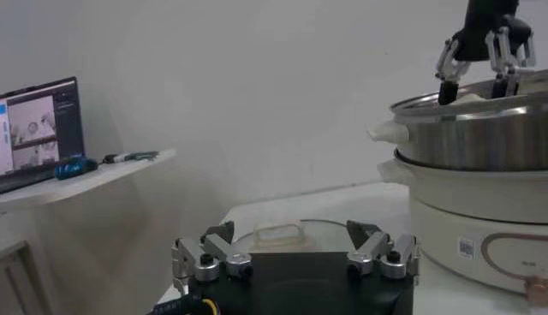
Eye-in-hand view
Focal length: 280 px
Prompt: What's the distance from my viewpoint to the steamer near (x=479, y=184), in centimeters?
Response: 29.9 centimetres.

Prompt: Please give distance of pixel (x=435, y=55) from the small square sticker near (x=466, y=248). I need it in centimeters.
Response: 52.8 centimetres.

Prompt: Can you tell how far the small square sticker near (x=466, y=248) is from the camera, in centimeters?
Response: 33.0 centimetres.

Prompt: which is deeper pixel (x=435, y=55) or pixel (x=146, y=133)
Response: Pixel (x=146, y=133).

